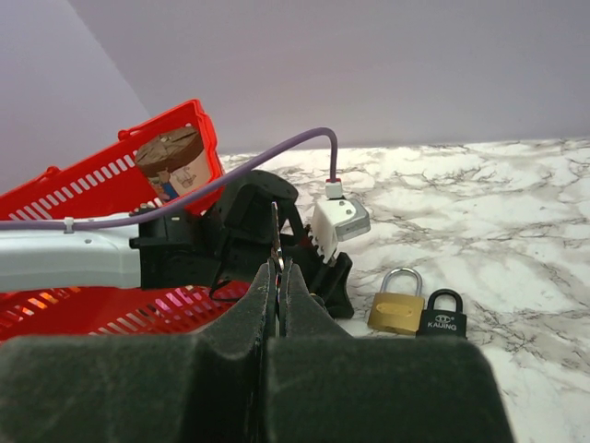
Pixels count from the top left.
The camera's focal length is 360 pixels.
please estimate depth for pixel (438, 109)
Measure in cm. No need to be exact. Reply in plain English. The range from the camera to pixel (438, 109) is 66 cm.
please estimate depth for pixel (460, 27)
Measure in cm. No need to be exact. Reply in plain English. The range from the camera to pixel (460, 27) is 55 cm.
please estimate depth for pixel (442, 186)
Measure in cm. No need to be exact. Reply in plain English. The range from the camera to pixel (442, 186) is 62 cm.
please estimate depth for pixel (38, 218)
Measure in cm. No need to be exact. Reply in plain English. The range from the camera to pixel (38, 218) is 66 cm.
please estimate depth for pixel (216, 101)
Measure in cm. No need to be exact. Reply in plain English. The range from the camera to pixel (216, 101) is 87 cm.
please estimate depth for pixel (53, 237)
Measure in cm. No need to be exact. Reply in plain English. The range from the camera to pixel (53, 237) is 31 cm.
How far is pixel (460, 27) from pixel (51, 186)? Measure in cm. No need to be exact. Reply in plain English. A string stretched from pixel (460, 27) to pixel (51, 186) would measure 74 cm.
